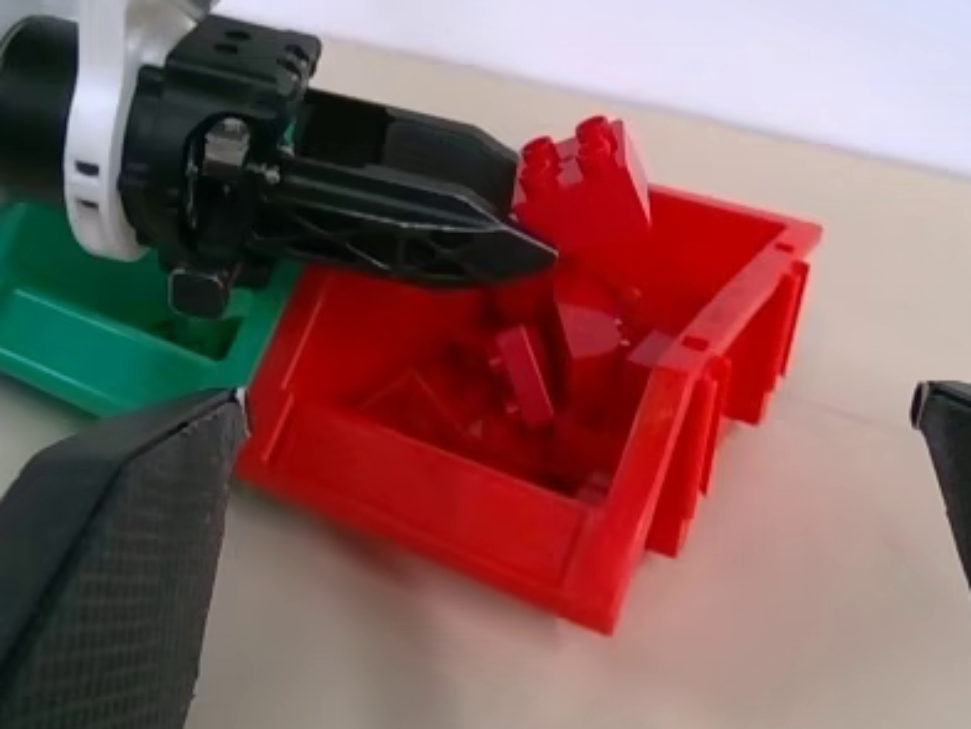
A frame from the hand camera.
If objects are stored in an array ordered by image column, with index 0 at the left, which gets the last index: the green block near <72, 322> or the red block near <584, 203>?
=> The red block.
Interpolating halfway from the red block near <584, 203> toward the green block near <72, 322>, is the new point to the left or right of where you started?
=> Left.
